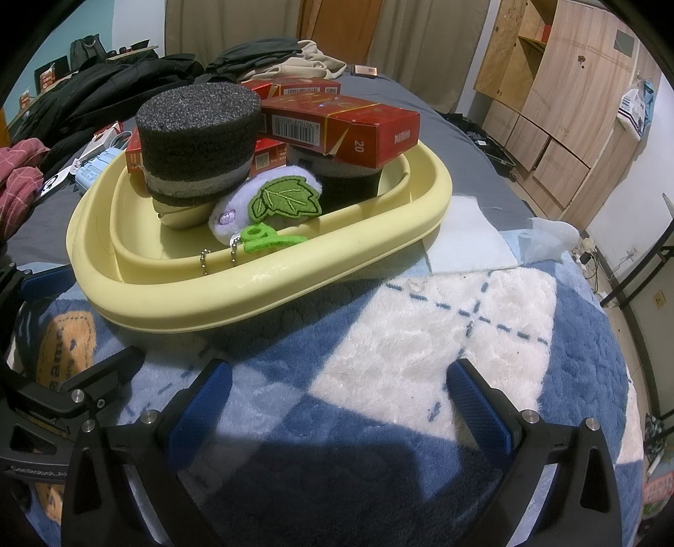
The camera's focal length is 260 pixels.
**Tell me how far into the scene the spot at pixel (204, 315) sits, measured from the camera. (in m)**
0.090 m

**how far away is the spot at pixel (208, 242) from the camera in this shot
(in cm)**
15.1 cm

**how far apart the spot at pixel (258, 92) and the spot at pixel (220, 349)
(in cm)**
21.2 cm

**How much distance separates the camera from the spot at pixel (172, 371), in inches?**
4.1 in

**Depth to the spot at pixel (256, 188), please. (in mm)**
126 mm

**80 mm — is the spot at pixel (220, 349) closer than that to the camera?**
nope

